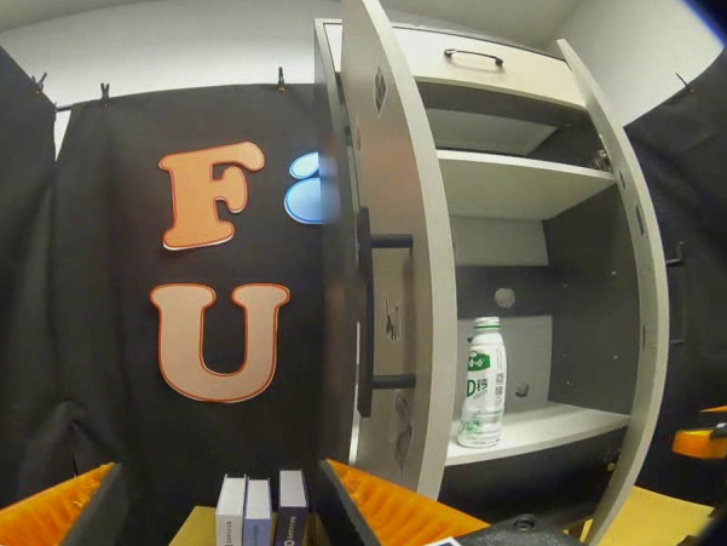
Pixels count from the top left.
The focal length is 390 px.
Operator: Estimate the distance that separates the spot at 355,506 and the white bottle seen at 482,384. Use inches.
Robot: 16.7 in.
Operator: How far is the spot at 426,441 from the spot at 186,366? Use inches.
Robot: 27.9 in.
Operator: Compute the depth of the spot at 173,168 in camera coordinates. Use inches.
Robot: 33.5 in.
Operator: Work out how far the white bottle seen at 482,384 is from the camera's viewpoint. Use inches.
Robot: 19.4 in.
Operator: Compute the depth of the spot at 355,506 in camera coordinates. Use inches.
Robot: 4.3 in.
